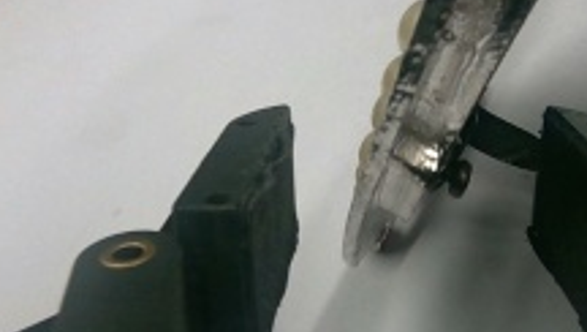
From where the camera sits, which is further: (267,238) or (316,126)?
(316,126)

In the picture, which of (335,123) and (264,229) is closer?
(264,229)

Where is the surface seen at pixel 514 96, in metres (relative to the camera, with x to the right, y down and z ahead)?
(0.071, -0.023, 0.183)

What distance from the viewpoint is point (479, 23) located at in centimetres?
7.7

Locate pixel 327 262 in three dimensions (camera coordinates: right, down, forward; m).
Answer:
(0.010, 0.028, 0.169)

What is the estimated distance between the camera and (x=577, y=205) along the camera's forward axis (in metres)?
0.09

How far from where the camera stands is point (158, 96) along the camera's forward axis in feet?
0.78

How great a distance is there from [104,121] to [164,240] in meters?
0.17

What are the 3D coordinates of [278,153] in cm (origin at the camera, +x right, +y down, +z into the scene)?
(-0.2, -0.2, 10.0)

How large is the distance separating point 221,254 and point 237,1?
0.652ft

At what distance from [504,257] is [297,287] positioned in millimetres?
58

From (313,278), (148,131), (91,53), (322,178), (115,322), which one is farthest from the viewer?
(91,53)

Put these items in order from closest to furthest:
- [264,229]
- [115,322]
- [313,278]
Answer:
1. [115,322]
2. [264,229]
3. [313,278]

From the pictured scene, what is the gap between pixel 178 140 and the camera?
0.22 meters

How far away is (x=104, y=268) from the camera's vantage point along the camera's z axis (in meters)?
0.08

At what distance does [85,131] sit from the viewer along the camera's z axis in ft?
0.78

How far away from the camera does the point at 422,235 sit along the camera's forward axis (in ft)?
0.54

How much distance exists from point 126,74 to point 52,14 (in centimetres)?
7.5

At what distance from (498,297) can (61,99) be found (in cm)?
19.3

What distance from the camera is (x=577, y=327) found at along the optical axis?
0.440 ft

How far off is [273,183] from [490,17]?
0.132 ft

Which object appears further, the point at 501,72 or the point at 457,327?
the point at 501,72

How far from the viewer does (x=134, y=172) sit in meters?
0.22
